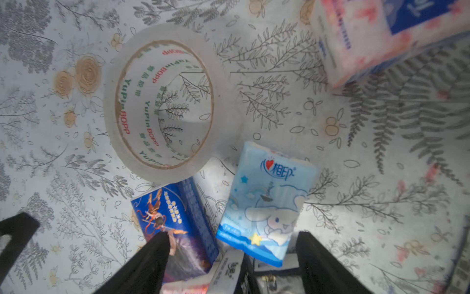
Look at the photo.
<question>How far does the arm still need to advance before the fingertips are even with the pink packet at pixel <381, 38> in cm? A rough figure will do. Return JSON.</question>
<answer>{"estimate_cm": 4}</answer>
<question>How far does the arm still need to advance before the fingertips are even with the light blue packet at pixel <267, 203> in cm? A rough figure will do. Return JSON.</question>
<answer>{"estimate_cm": 2}</answer>
<question>In which lateral direction, left or right, does the light blue packet at pixel <267, 203> sit relative to the gripper? Return JSON.</question>
<answer>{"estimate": "right"}</answer>
